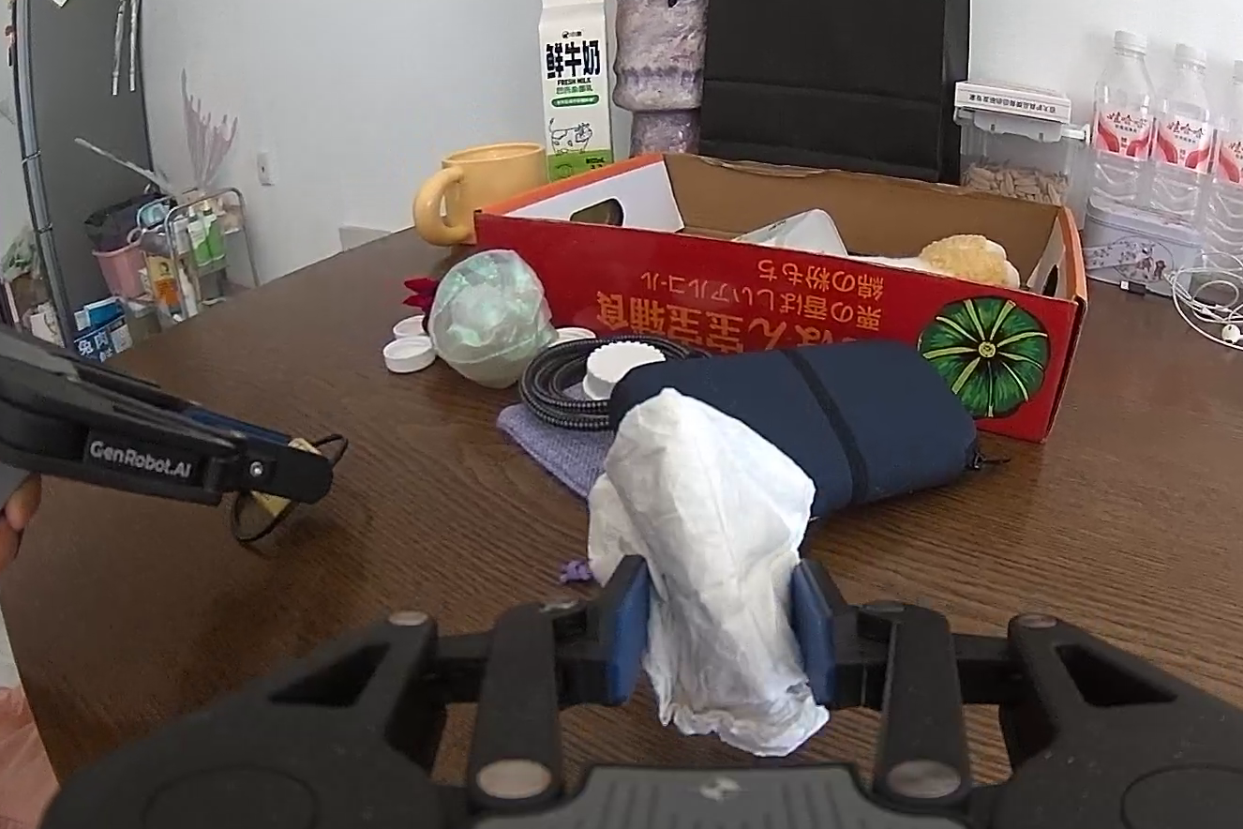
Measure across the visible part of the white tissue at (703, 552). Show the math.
Actual span ≈ 6.4 cm
Opposite edges: (694, 400), (714, 732)
Span in the image = √((714 - 694)² + (732 - 400)²) = 333 px
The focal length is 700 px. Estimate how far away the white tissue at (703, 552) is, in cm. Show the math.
Distance = focal length × actual span / span in the image = 700 × 6.4 / 333 = 13.5 cm
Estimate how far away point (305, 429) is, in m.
0.302
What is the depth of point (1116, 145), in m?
0.541
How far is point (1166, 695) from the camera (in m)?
0.065
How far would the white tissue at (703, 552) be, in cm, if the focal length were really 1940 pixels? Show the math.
Distance = focal length × actual span / span in the image = 1940 × 6.4 / 333 = 37.3 cm
